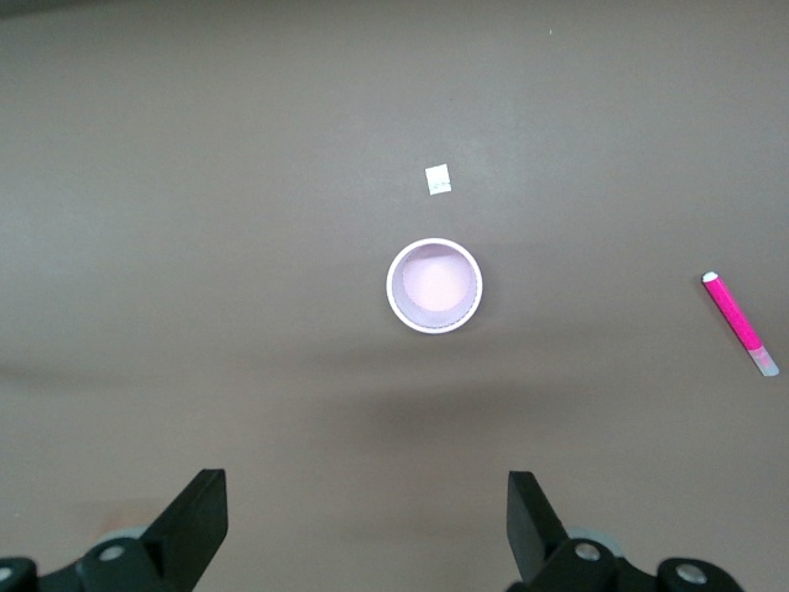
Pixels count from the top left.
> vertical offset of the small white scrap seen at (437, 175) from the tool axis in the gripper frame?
Up by 16.7 cm
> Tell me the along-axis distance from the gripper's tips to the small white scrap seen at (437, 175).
About 37.4 cm
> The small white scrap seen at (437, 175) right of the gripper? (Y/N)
Y
